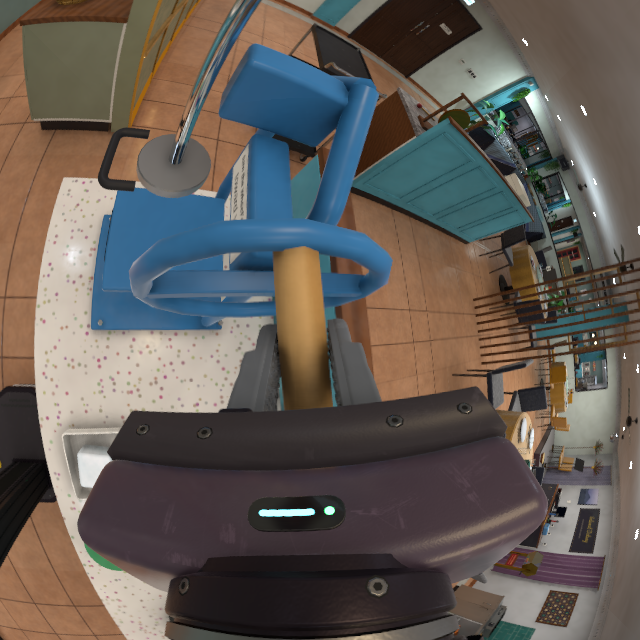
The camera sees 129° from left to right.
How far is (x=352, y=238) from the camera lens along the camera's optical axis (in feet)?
0.495

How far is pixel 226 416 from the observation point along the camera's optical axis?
73 millimetres

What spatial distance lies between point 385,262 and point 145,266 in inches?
5.97

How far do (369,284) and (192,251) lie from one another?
0.154 meters

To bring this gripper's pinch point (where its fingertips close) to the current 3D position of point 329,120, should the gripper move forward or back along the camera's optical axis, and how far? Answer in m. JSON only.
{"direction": "forward", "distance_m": 0.051}

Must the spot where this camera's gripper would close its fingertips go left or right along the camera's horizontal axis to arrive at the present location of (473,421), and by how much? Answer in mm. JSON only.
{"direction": "right", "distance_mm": 50}

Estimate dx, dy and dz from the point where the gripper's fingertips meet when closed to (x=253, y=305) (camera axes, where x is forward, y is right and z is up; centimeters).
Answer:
(15.5, -6.7, 2.6)

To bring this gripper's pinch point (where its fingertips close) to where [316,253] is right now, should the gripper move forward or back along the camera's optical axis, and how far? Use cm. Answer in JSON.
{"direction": "back", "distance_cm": 1.9}

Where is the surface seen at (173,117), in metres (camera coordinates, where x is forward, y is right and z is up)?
(1.457, -1.038, 1.434)

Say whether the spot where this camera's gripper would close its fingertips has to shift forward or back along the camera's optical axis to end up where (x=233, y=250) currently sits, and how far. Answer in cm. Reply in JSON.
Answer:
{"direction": "back", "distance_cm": 3.2}

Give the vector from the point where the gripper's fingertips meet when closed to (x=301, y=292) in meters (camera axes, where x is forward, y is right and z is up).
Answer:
(-0.028, 0.000, 0.023)

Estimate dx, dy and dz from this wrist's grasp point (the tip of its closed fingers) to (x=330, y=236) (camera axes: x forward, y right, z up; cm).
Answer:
(-2.1, 1.5, 5.3)

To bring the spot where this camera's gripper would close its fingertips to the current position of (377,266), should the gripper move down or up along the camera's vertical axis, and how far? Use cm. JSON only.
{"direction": "up", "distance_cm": 4.5}

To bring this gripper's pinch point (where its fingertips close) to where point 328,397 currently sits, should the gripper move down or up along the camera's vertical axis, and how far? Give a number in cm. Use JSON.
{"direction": "down", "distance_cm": 2.8}

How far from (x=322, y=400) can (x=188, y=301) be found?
201mm

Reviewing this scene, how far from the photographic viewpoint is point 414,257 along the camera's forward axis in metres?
2.762

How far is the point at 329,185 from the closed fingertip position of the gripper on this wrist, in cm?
13.7

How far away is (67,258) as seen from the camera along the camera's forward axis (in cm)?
45.8

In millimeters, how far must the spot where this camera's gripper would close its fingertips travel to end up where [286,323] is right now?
31

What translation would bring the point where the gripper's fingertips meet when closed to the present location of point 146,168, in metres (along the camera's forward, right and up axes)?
(0.073, -0.179, 0.174)
